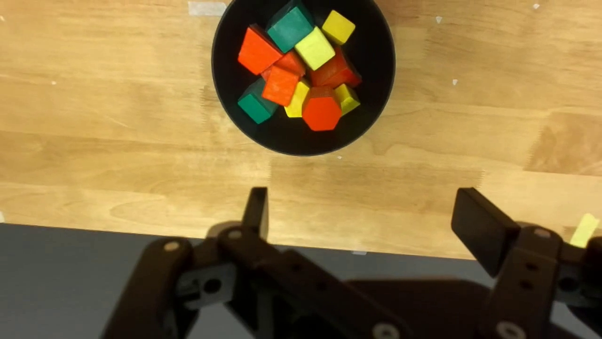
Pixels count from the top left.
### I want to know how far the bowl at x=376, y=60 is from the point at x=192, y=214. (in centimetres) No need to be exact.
32 centimetres

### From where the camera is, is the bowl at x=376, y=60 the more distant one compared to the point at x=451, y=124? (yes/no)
no

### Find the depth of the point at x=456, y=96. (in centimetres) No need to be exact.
39 centimetres

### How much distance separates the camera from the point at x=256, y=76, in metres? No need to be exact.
0.38 metres

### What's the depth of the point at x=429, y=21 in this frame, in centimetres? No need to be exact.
36 centimetres

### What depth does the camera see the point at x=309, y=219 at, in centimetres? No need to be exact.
48 centimetres

